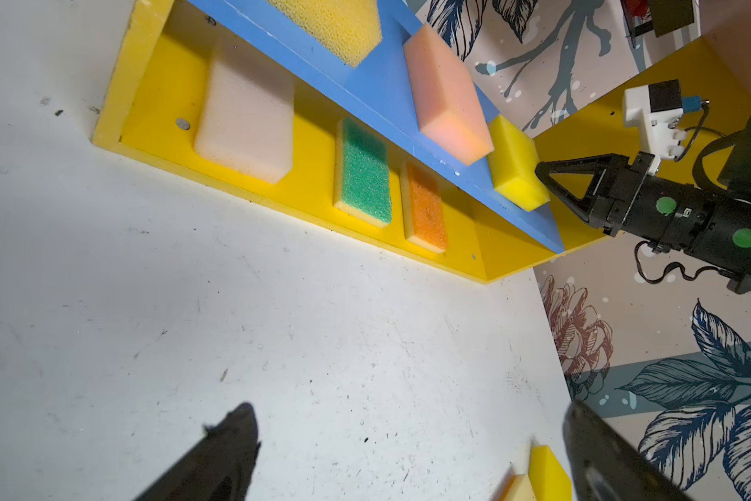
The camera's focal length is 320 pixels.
The correct sideways move for the gripper to avoid the green sponge at (364, 175) is to the right.
For the green sponge at (364, 175) to end up where the orange sponge at (426, 210) is, the camera-frame move is 7.6 centimetres right, 3.3 centimetres down and 7.7 centimetres forward.
Distance to the camera of the white sponge at (245, 115), compared with the orange sponge at (426, 210): closer.
